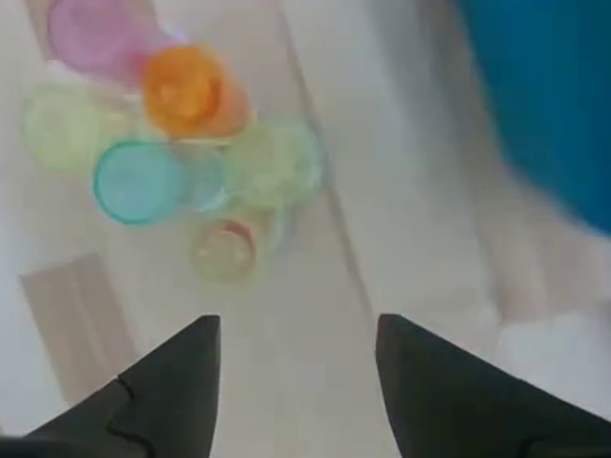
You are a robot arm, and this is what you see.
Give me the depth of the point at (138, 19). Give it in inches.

The point at (138, 19) sits about 7.2 inches away.

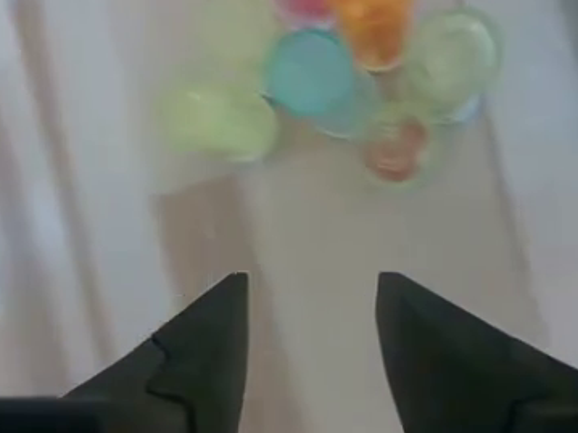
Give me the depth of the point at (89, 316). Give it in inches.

The point at (89, 316) sits about 8.7 inches away.

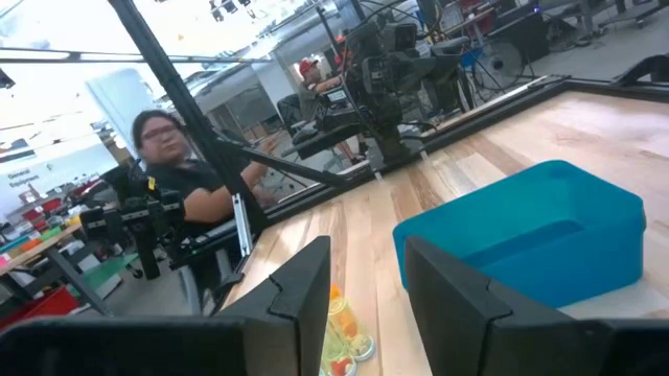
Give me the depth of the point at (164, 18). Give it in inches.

The point at (164, 18) sits about 143.2 inches away.

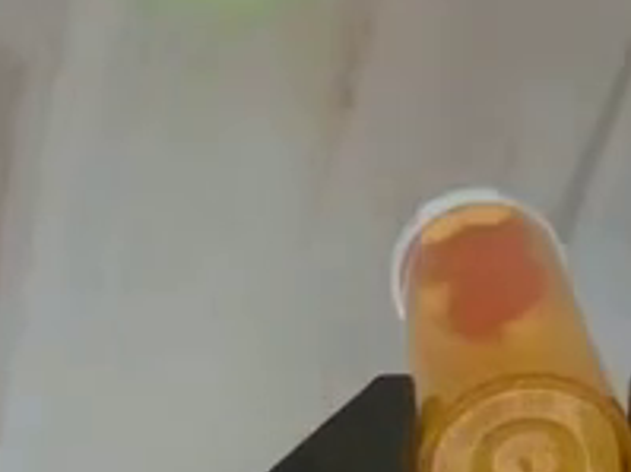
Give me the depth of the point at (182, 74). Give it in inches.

The point at (182, 74) sits about 6.7 inches away.

